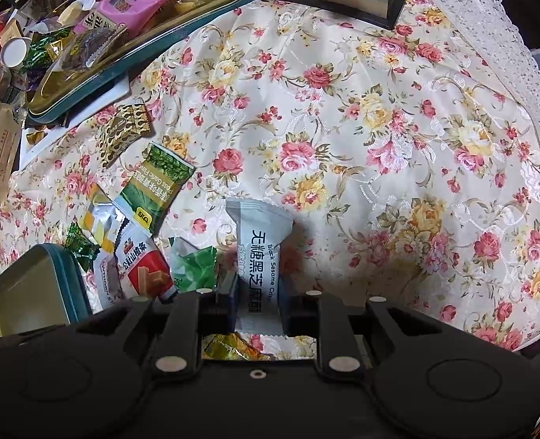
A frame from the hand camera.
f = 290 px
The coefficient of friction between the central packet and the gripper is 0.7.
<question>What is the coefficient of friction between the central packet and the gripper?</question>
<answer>The coefficient of friction between the central packet and the gripper is 0.7.</answer>
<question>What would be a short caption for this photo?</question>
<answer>A black robot gripper reaches toward small wrapped snacks on a flowery surface.</answer>
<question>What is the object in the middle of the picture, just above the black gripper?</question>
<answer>A pale snack packet</answer>
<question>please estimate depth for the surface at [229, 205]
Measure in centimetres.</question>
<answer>14.9 centimetres from the camera.</answer>
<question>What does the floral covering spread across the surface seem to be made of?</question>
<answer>Printed fabric</answer>
